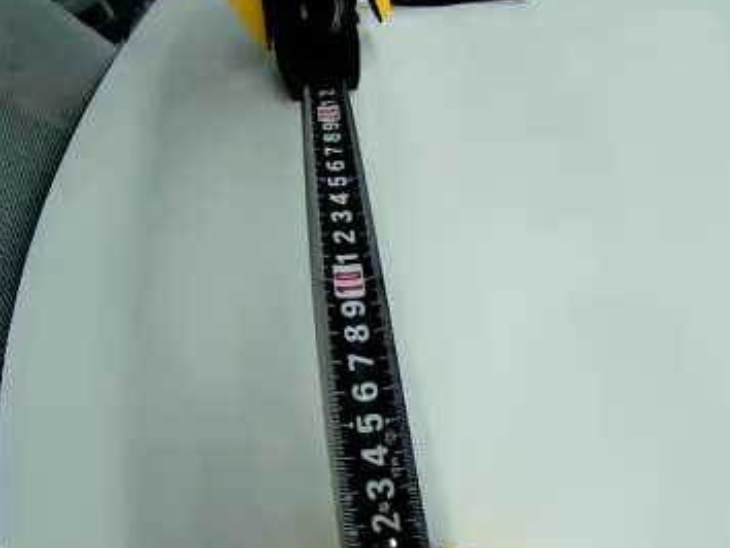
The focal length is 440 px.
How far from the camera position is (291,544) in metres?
0.12

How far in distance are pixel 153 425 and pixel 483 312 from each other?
0.422 feet

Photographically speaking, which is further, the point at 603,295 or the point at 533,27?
the point at 533,27

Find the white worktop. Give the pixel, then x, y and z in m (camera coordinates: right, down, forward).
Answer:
(621,258), at (0.101, -0.010, 0.153)

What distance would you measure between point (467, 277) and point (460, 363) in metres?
0.03

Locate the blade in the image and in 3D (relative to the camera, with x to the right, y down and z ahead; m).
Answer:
(349, 299), at (-0.005, 0.009, 0.150)

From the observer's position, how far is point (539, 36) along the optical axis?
247 millimetres

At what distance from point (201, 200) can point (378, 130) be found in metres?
0.09

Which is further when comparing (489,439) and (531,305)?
(531,305)

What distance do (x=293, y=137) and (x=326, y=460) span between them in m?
0.15

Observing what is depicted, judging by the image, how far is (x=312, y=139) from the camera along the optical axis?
0.20 metres

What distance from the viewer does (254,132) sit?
0.22 metres

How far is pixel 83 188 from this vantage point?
227mm

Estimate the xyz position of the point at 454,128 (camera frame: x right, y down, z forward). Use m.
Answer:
(0.041, -0.071, 0.200)

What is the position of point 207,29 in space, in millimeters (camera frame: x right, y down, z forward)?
(-136, -215, 316)

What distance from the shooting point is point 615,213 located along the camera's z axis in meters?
0.17

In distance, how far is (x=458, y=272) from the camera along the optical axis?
0.16 m

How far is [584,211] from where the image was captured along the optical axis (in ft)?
0.55

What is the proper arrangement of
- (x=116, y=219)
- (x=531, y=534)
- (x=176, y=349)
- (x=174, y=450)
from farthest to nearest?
(x=116, y=219) → (x=176, y=349) → (x=174, y=450) → (x=531, y=534)
